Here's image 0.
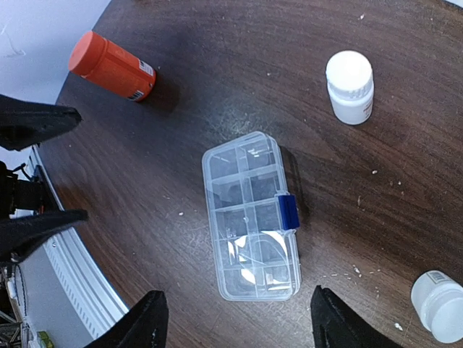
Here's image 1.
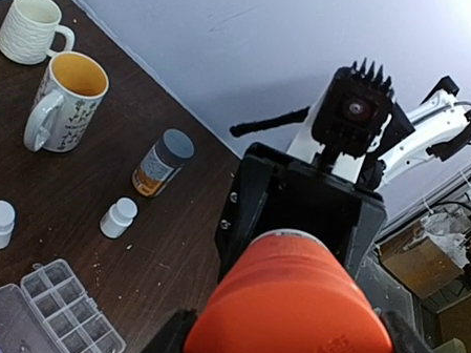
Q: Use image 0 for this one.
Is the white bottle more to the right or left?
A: right
